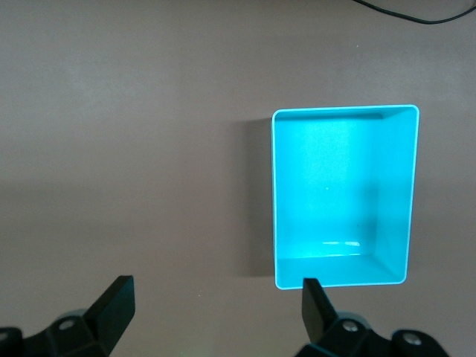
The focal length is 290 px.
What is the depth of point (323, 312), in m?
0.115
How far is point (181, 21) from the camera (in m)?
0.530
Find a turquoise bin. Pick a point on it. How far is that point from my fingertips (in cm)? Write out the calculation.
Where the fingertips would meet: at (220, 284), depth ≈ 16.4 cm
Turquoise bin: at (335, 186), depth ≈ 59.6 cm
Ahead = object depth - fingertip depth = 59.6 - 16.4 = 43.2 cm
Right of the fingertips ≈ 20.8 cm
Down from the fingertips ≈ -4.6 cm
Total distance = √(ahead² + right² + down²) = √(43.2² + 20.8² + (-4.6)²) = 48.2 cm
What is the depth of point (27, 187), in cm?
58.7
